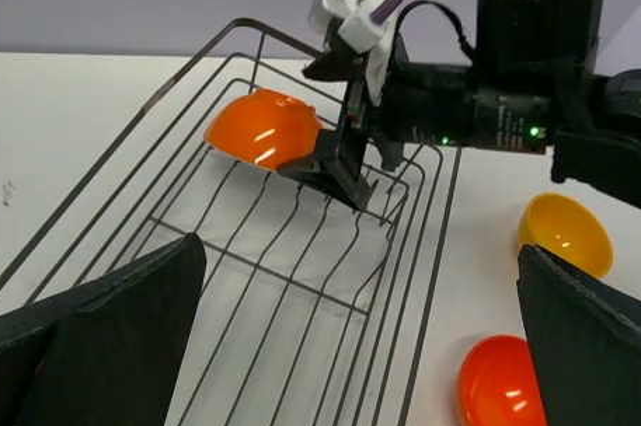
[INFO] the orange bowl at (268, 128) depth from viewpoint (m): 0.458
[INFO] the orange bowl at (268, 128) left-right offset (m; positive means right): -0.091
